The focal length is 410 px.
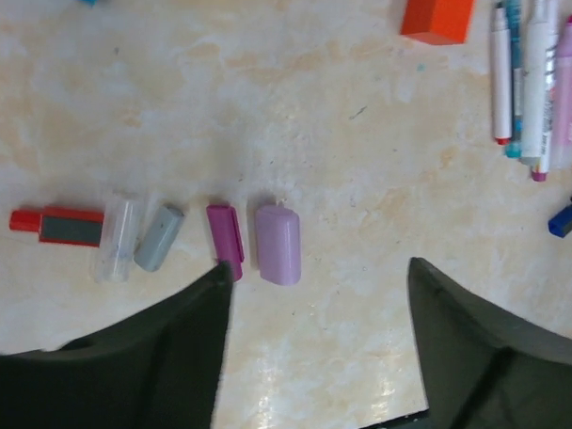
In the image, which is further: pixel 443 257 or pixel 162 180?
pixel 443 257

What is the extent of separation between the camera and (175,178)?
199mm

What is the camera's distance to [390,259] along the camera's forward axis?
0.859 ft

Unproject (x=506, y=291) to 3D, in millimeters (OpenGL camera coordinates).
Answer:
(181, -63, -316)

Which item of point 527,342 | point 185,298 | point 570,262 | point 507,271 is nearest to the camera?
point 527,342

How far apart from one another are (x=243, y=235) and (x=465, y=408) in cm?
15.0

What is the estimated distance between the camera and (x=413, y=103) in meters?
0.233

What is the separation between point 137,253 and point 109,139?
53 millimetres

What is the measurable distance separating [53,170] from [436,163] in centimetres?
20.8

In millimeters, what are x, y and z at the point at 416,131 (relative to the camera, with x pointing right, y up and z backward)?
(79, 50, -239)

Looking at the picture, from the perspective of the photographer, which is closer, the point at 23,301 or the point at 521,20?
the point at 23,301

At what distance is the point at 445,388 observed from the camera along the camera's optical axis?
0.104 meters

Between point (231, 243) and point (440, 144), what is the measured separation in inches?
5.65

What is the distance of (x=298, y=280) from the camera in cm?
21.9

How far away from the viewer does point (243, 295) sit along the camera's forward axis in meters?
0.231

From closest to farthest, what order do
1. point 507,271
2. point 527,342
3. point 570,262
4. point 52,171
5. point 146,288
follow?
point 527,342 → point 52,171 → point 146,288 → point 507,271 → point 570,262

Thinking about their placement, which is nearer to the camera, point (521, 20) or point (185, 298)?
point (185, 298)

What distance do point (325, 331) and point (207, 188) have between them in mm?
123

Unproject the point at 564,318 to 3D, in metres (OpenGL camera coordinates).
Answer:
(0.264, -0.099, -0.361)

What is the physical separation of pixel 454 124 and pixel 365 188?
0.073m

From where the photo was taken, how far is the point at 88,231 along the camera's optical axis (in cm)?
18.2

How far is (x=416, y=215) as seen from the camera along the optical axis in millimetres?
259

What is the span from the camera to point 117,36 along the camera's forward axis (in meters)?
0.174
